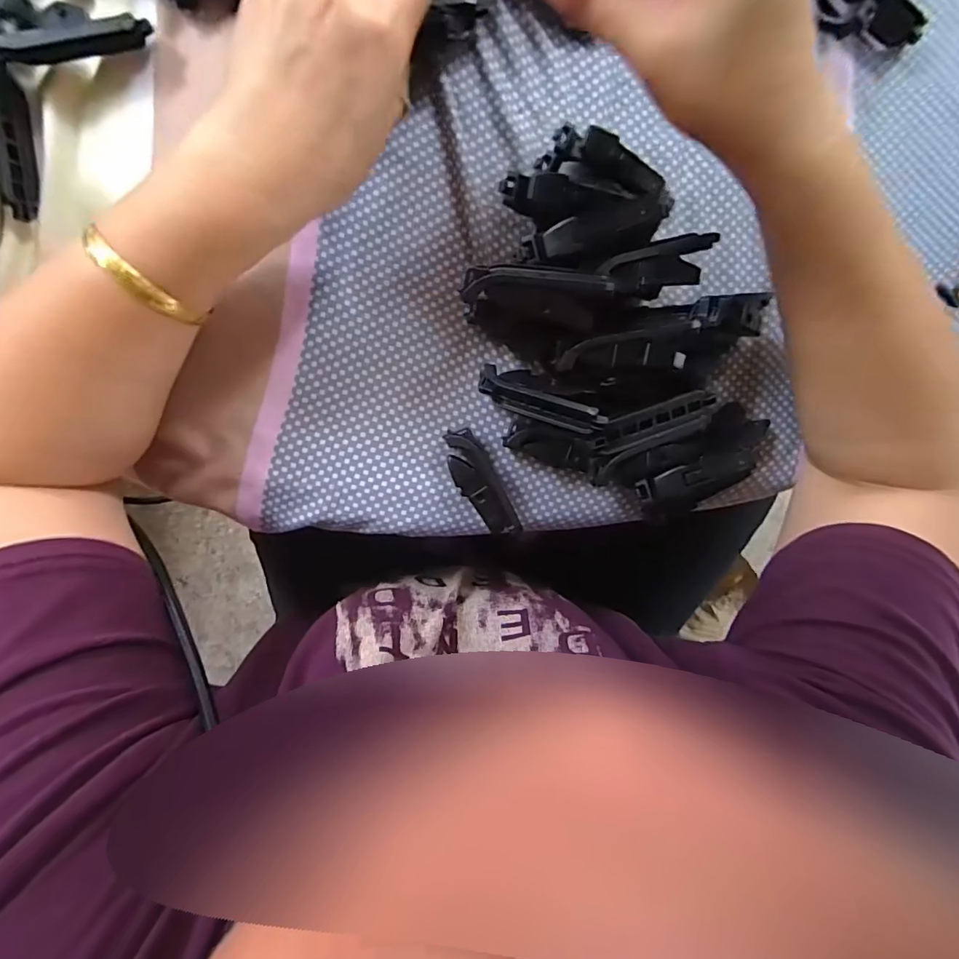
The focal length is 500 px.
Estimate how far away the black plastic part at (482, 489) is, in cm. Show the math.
Endpoints: (452, 430), (504, 535)
Real size: about 6.8 cm
Size in the image = sqrt((504 - 452)^2 + (535 - 430)^2) = 117 px
Distance = focal length * real size / size in the image = 500 * 6.8 / 117 = 29.1 cm
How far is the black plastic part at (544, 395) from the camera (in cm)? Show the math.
Endpoints: (480, 378), (609, 421)
Real size: about 7.3 cm
Size in the image = sqrt((609 - 480)^2 + (421 - 378)^2) = 136 px
Distance = focal length * real size / size in the image = 500 * 7.3 / 136 = 26.8 cm
